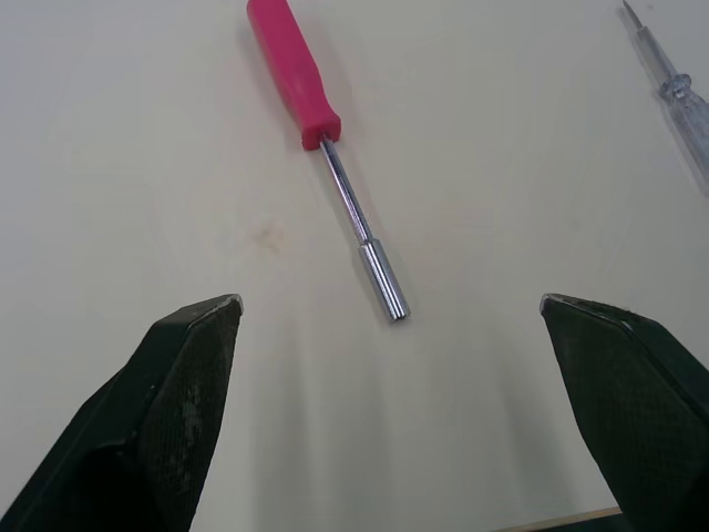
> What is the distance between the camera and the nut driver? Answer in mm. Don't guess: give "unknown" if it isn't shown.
Approximately 194 millimeters.
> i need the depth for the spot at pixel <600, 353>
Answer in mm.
Approximately 79 millimeters.
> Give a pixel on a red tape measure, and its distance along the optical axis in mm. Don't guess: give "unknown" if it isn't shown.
unknown
